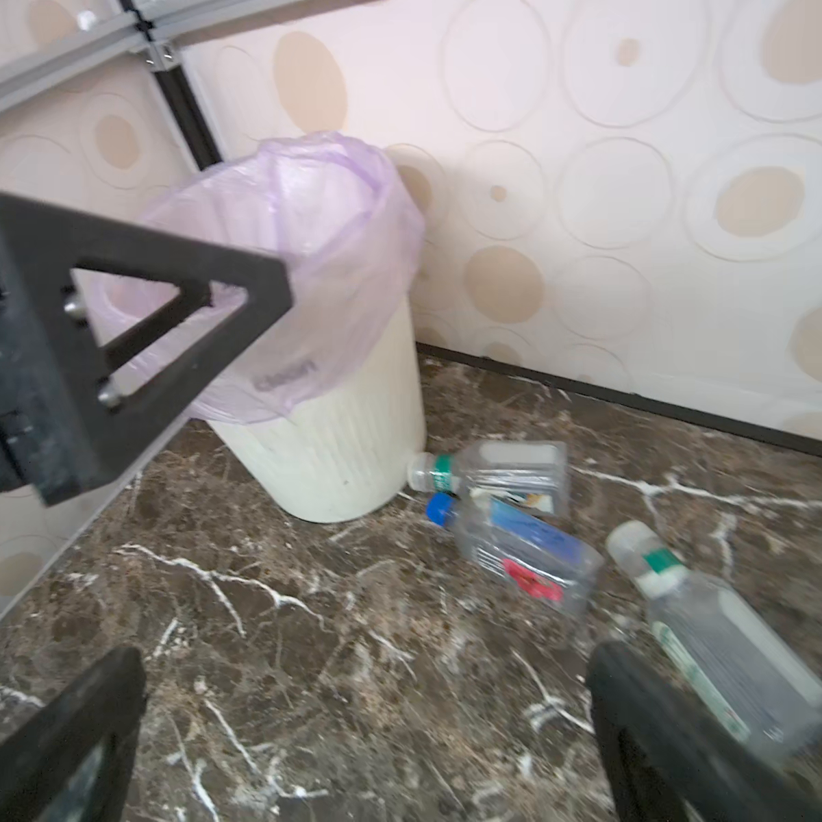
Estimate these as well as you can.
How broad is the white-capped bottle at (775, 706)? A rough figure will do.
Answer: My estimate is 7 cm.
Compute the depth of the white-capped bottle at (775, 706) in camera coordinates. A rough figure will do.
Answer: The depth is 29 cm.
